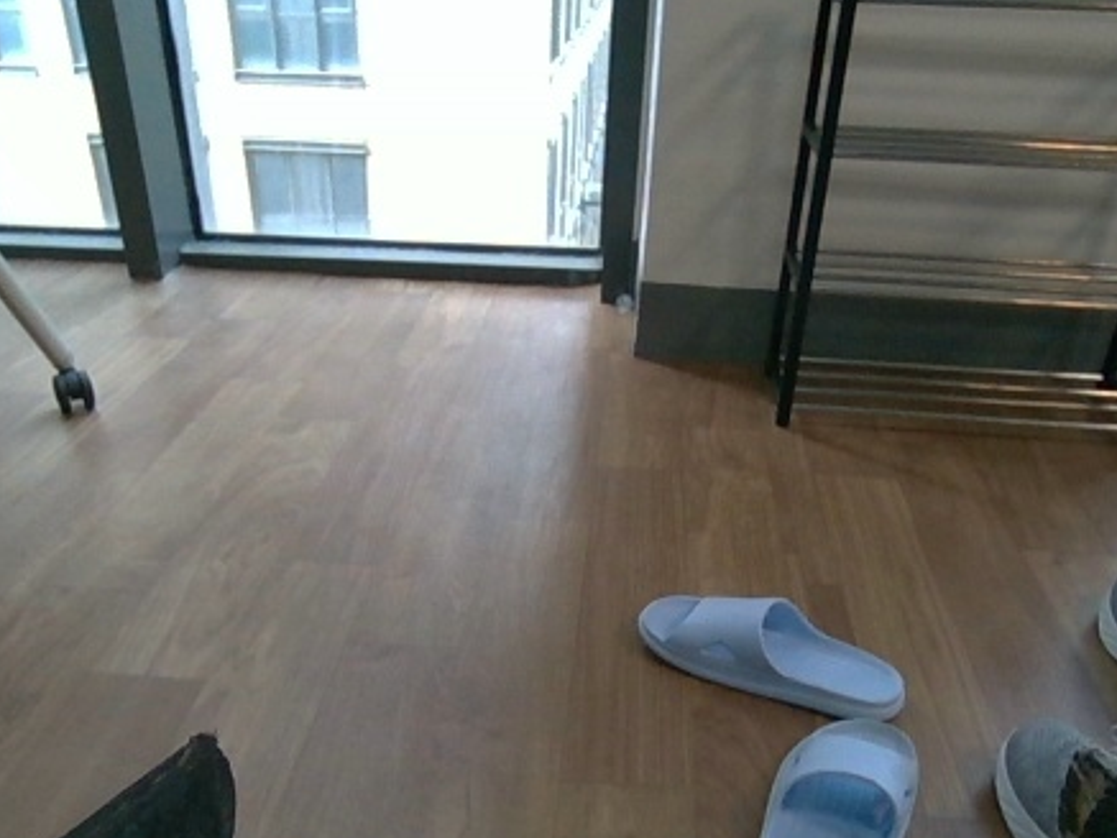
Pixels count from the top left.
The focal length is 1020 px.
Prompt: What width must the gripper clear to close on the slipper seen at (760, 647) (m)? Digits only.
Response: 0.080

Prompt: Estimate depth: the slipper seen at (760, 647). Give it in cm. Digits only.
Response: 83.9

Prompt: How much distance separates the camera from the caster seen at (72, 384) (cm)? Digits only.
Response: 134.6

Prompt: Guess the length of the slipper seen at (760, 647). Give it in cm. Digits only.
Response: 23.0

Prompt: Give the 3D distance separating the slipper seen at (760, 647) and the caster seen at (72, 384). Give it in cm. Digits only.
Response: 99.8

